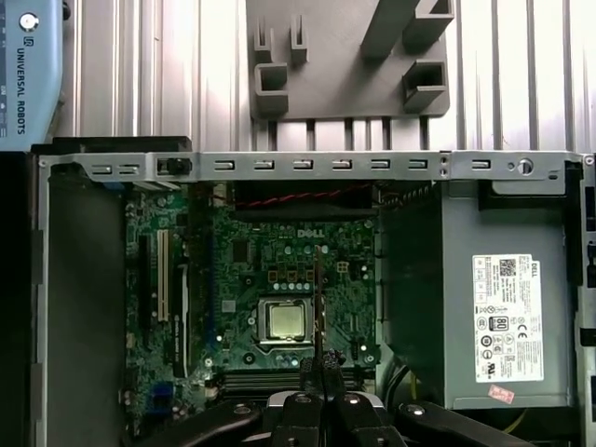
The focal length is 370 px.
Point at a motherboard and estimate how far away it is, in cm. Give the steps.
Location: (220, 284)
Edges: (127, 312), (374, 307)
Size in the image = √((374 - 127)² + (312 - 307)²) = 247 px
Physical size ≈ 24.2 cm
Depth = focal length × physical size / size in the image = 370 × 24.2 / 247 = 36.3 cm
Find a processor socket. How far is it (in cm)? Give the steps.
Location: (284, 317)
Edges: (284, 296), (284, 345)
Size in the image = 345 - 296 = 49 px
Physical size ≈ 4.7 cm
Depth = focal length × physical size / size in the image = 370 × 4.7 / 49 = 35.5 cm
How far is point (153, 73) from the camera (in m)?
0.378
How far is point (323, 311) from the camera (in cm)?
36.0
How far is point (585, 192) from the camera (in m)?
0.218
